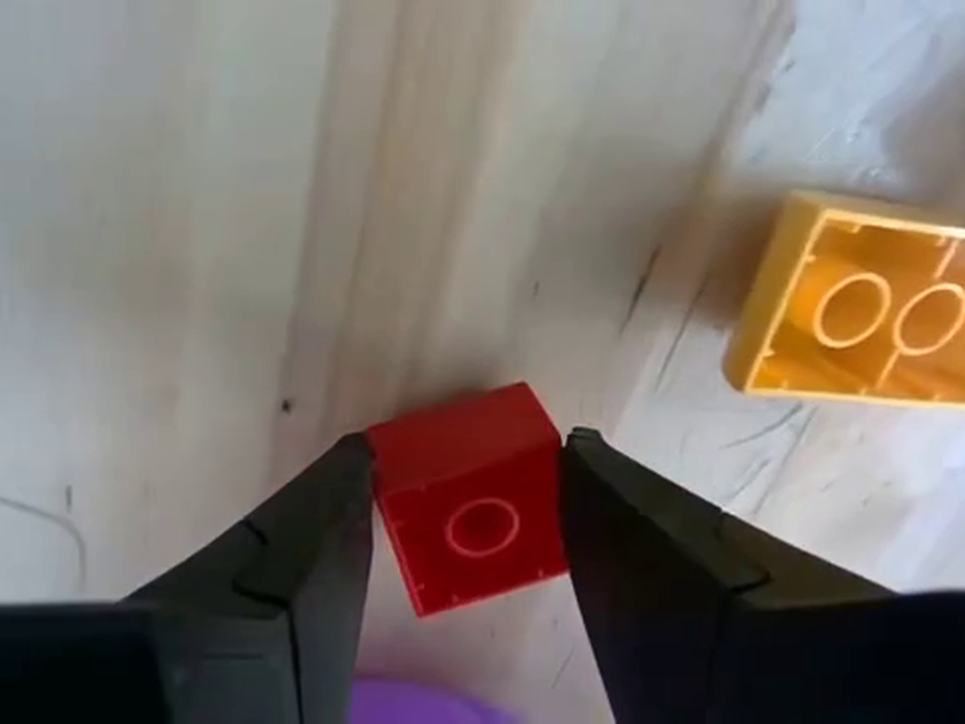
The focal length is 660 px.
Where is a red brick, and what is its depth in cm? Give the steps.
Location: (471, 499)
Opposite edges: (448, 402), (506, 592)
Span in pixels = sqrt((506 - 448)**2 + (592 - 402)**2) = 199 px
True span ~ 3.4 cm
Depth = focal length * true span / span in pixels = 660 * 3.4 / 199 = 11.3 cm
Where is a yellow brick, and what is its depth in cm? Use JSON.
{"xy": [899, 298], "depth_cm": 10.9}
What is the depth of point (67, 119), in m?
0.096
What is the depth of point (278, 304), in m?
0.114
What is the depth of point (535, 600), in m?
0.158
